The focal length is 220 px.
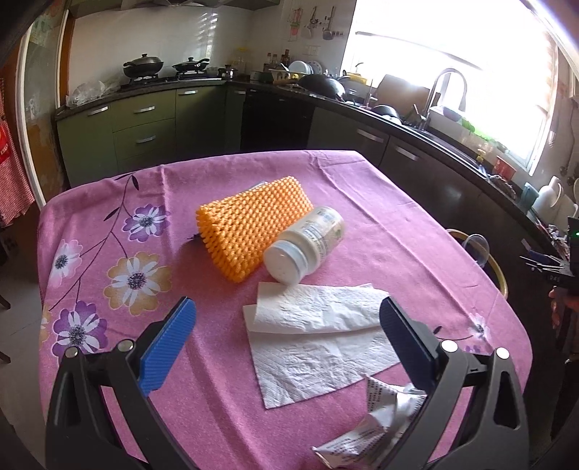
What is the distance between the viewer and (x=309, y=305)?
0.589 ft

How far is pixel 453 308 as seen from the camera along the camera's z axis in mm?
202

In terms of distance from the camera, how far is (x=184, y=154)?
1464 millimetres

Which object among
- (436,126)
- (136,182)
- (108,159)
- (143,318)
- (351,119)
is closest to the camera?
(143,318)

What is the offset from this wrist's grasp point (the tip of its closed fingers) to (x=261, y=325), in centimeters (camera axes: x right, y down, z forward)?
(-1.9, 2.9, 2.2)

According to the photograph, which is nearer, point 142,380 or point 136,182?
point 142,380

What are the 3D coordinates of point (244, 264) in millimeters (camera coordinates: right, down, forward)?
(-35, 22, 184)

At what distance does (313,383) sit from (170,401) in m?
0.10

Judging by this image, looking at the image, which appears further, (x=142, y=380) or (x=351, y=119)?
(x=351, y=119)

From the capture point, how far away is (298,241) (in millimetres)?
182

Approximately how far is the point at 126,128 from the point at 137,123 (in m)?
0.08

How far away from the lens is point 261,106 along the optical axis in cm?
115.7

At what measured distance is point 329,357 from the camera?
0.500 ft

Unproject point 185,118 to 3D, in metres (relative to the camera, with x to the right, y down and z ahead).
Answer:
(-0.715, -0.847, 1.290)

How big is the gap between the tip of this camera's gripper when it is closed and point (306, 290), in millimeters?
67

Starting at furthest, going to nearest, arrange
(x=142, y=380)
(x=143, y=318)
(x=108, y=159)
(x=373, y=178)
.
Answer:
(x=108, y=159) → (x=373, y=178) → (x=143, y=318) → (x=142, y=380)

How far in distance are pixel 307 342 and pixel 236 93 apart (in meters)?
1.59

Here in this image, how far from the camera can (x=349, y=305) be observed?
7.29 inches

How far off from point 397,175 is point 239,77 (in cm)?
159.5

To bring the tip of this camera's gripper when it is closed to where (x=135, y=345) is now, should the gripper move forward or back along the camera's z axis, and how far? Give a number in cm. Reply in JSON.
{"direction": "back", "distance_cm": 6.7}

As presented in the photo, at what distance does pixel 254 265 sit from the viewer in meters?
0.19

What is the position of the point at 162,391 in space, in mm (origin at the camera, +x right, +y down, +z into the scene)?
(-86, 107, 108)

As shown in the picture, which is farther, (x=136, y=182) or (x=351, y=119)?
(x=351, y=119)

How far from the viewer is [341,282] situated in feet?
0.69

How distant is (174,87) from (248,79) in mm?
673

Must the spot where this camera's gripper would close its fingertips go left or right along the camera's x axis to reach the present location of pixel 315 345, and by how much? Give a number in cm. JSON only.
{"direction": "right", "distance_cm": 2.2}

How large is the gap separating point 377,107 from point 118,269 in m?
1.17
